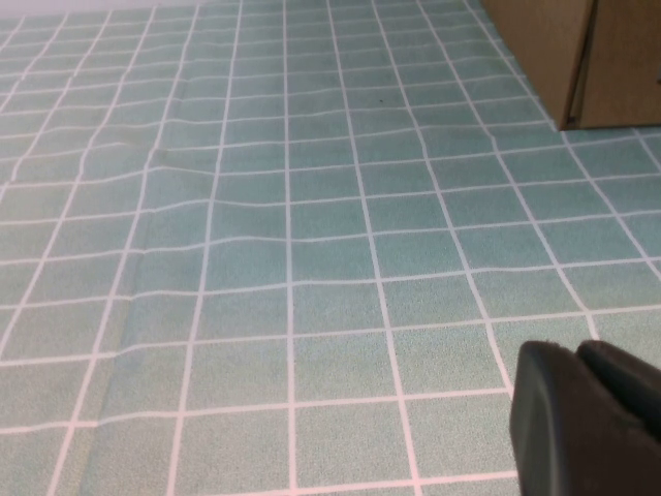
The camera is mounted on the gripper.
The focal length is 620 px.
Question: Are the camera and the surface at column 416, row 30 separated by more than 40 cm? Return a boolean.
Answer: true

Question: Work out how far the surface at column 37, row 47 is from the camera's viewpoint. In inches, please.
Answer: 23.8

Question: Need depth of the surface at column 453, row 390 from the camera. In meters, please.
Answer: 0.274

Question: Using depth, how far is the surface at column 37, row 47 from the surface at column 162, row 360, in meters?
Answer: 0.446

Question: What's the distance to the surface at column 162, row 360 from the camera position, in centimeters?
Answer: 29.4

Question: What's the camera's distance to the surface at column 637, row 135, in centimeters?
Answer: 43.1

